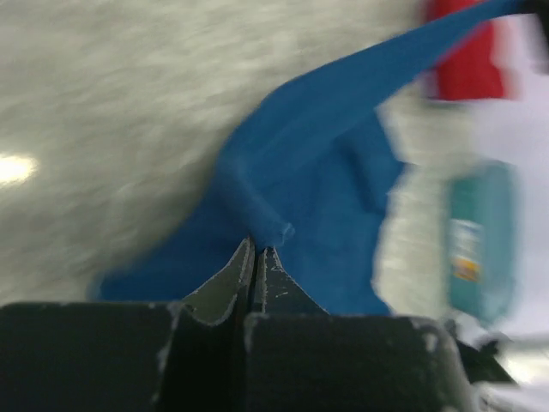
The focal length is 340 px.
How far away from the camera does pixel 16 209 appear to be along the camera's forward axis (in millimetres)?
268

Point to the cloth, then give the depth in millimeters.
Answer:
[317,172], 486 millimeters

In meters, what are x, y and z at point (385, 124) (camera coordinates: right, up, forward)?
(0.201, 0.150, 0.598)

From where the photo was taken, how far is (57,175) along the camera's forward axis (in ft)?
0.934

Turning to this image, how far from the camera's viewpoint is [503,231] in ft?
2.774

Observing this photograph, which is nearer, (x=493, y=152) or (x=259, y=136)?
(x=259, y=136)

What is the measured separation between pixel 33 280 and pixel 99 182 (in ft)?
0.320

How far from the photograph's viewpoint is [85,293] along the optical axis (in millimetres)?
300

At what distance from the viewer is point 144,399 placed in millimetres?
31

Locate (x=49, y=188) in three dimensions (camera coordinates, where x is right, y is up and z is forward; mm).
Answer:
(-189, 17, 281)

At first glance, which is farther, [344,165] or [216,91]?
[344,165]

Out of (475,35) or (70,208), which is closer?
(70,208)

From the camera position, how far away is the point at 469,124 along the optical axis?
2.795 ft

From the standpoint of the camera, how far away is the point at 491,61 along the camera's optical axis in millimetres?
715

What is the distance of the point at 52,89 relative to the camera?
28.2 centimetres

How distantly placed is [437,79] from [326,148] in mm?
312

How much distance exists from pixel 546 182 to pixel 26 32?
984 millimetres

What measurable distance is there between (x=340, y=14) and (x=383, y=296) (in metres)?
0.480
